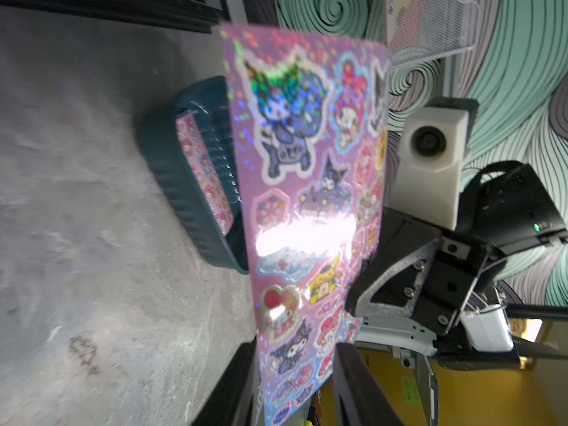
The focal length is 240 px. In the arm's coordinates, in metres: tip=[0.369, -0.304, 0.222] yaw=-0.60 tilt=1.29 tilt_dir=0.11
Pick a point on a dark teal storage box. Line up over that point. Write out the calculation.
Dark teal storage box: pixel (221, 249)
Spot straight below the gripper: (13, 317)
Error right in the picture: about 0.157 m
Error up in the picture: about 0.056 m
Picture right, in the arm's axes = (cos(yaw), sin(yaw)) = (cos(-0.60), sin(-0.60)) = (0.825, -0.565)
Picture up, in the arm's axes = (-sin(yaw), cos(yaw)) = (0.565, 0.825)
Move = error right * picture right + error up * picture up = 0.157 * (0.825, -0.565) + 0.056 * (0.565, 0.825) = (0.161, -0.043) m
Goal = tip + move = (0.369, -0.304) + (0.161, -0.043) = (0.530, -0.347) m
Length of the move = sqrt(0.161^2 + (-0.043)^2) = 0.167 m
Lined up before the move (within 0.02 m)? 0.167 >= 0.02, so no
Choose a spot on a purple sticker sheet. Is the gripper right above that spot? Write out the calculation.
Purple sticker sheet: pixel (306, 91)
Spot straight below the gripper: (13, 317)
Error right in the picture: about -0.031 m (measured in the arm's xy plane; from this camera angle, the point appears right of the landing spot)
Error up in the picture: about 0.084 m
Picture right, in the arm's axes = (cos(yaw), sin(yaw)) = (cos(-0.60), sin(-0.60)) = (0.825, -0.565)
Picture up, in the arm's axes = (-sin(yaw), cos(yaw)) = (0.565, 0.825)
Move = error right * picture right + error up * picture up = -0.031 * (0.825, -0.565) + 0.084 * (0.565, 0.825) = (0.022, 0.087) m
Goal = tip + move = (0.369, -0.304) + (0.022, 0.087) = (0.391, -0.217) m
Length of the move = sqrt(0.022^2 + 0.087^2) = 0.090 m
Lined up (within 0.02 m)? 0.090 >= 0.02, so no
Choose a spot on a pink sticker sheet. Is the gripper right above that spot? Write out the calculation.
Pink sticker sheet: pixel (193, 145)
Spot straight below the gripper: (13, 317)
Error right in the picture: about 0.134 m
Error up in the picture: about 0.188 m
Picture right, in the arm's axes = (cos(yaw), sin(yaw)) = (cos(-0.60), sin(-0.60)) = (0.825, -0.565)
Picture up, in the arm's axes = (-sin(yaw), cos(yaw)) = (0.565, 0.825)
Move = error right * picture right + error up * picture up = 0.134 * (0.825, -0.565) + 0.188 * (0.565, 0.825) = (0.217, 0.079) m
Goal = tip + move = (0.369, -0.304) + (0.217, 0.079) = (0.586, -0.225) m
Length of the move = sqrt(0.217^2 + 0.079^2) = 0.231 m
Lined up (within 0.02 m)? 0.231 >= 0.02, so no
